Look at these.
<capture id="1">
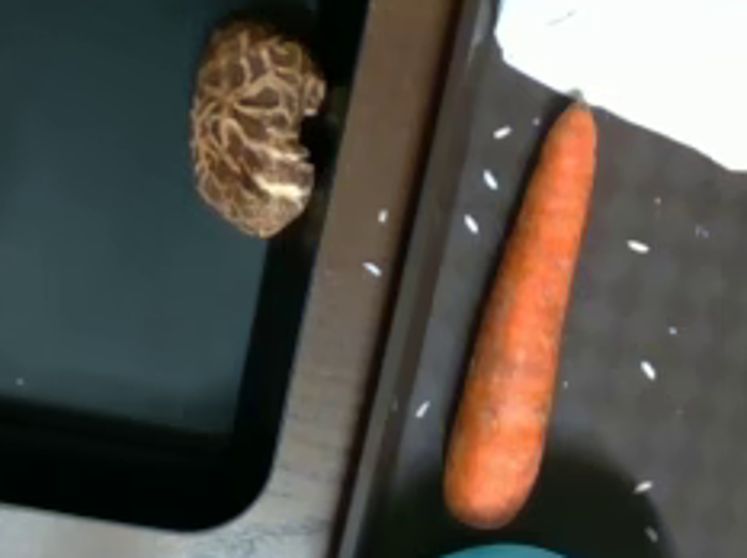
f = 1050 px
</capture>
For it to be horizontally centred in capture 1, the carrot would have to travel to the left.
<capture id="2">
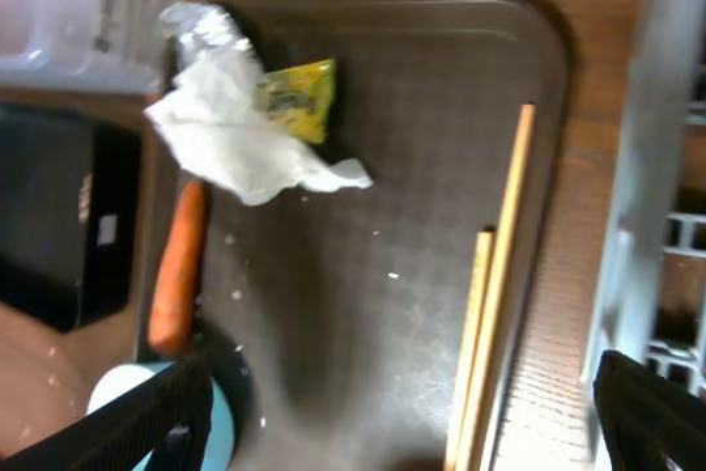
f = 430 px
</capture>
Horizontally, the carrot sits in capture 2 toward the left.
